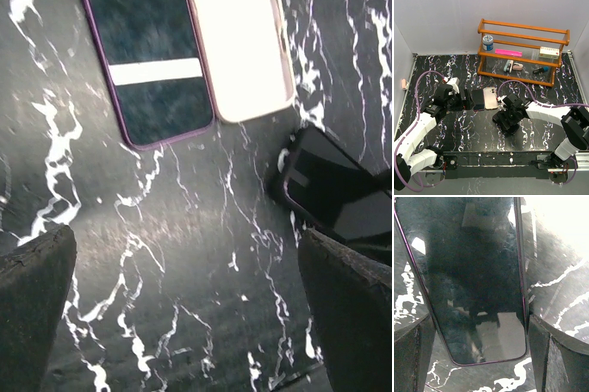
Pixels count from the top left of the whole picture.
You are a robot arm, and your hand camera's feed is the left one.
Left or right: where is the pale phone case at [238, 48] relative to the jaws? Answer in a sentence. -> Relative to my fingers, the pale phone case at [238, 48] is on my right.
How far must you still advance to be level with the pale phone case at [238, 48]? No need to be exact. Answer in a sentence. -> To be level with the pale phone case at [238, 48], the gripper must still advance 0.19 m.
